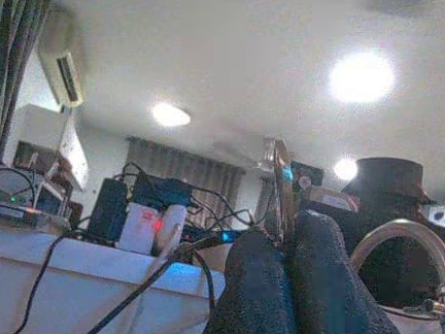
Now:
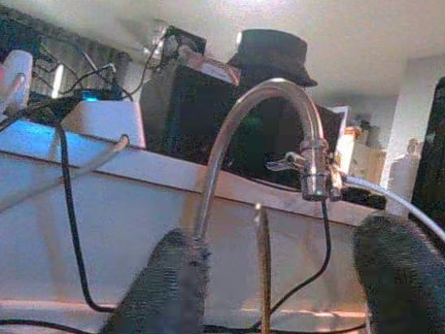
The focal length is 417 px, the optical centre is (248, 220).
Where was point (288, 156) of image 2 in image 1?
[426, 302]
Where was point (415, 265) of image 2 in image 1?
on the gripper
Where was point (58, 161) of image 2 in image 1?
[205, 296]
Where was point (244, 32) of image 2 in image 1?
[359, 161]
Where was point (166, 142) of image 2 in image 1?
hidden
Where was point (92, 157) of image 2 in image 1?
hidden
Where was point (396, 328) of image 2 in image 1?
on the gripper
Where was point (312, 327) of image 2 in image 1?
out of view
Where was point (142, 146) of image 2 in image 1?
hidden
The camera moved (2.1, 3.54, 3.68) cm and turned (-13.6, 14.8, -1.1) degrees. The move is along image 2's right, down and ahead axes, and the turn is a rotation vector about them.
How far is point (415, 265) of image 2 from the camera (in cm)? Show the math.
Match in image 1: it moves with the camera, so can't triangulate
Depth by eye ≈ 7.8 cm
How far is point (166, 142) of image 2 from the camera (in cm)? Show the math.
Match in image 1: hidden, so can't triangulate
Depth by eye ≈ 60.1 cm
